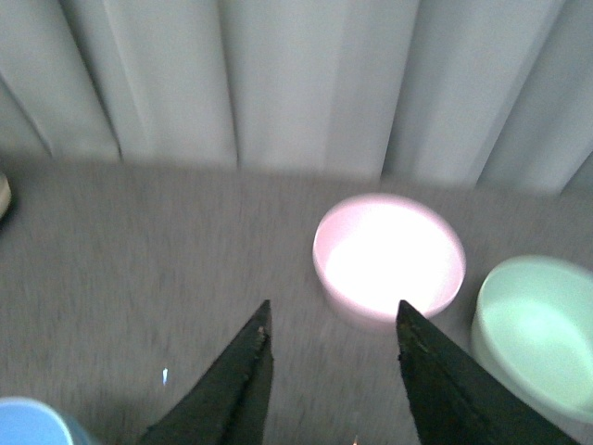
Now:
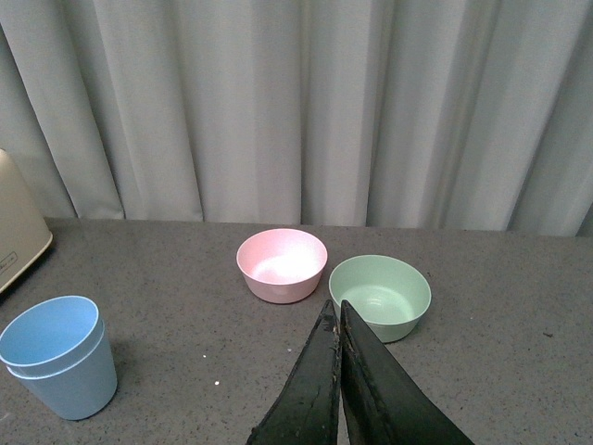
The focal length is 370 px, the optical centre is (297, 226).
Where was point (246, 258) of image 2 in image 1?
[327, 252]
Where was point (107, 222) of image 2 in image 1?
[96, 163]
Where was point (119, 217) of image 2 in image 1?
[113, 153]
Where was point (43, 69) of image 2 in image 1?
out of view
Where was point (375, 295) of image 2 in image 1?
[530, 323]
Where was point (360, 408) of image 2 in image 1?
on the gripper
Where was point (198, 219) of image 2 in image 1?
[230, 158]
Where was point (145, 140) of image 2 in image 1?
[145, 34]
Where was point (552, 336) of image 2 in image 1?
out of view
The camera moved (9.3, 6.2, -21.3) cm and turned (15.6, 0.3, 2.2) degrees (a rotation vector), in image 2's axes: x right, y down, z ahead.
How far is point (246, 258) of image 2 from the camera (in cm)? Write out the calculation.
Same point in image 1: (327, 252)
Lens distortion: small
Corrected for the turn = (327, 252) rotated by (-15.6, -0.3, -2.2) degrees = (330, 357)
Parallax in y = 357 − 258 = 99 px
Pixels from centre = 357 − 226 = 131 px
Depth = (focal length × move down − pixels from centre × move ahead) ÷ parallax = (370 × 6.2 − 131 × (-21.3)) ÷ 99 = (2294 − (-2790.3)) ÷ 99 = 5084.3 ÷ 99 = 51.4 cm
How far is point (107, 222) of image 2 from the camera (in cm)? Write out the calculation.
Same point in image 1: (96, 163)
Lens distortion: small
Corrected for the turn = (96, 163) rotated by (-15.6, -0.3, -2.2) degrees = (94, 272)
Parallax in y = 272 − 222 = 50 px
Pixels from centre = 272 − 226 = 46 px
Depth = (focal length × move down − pixels from centre × move ahead) ÷ parallax = (370 × 6.2 − 46 × (-21.3)) ÷ 50 = (2294 − (-979.8)) ÷ 50 = 3273.8 ÷ 50 = 65.5 cm
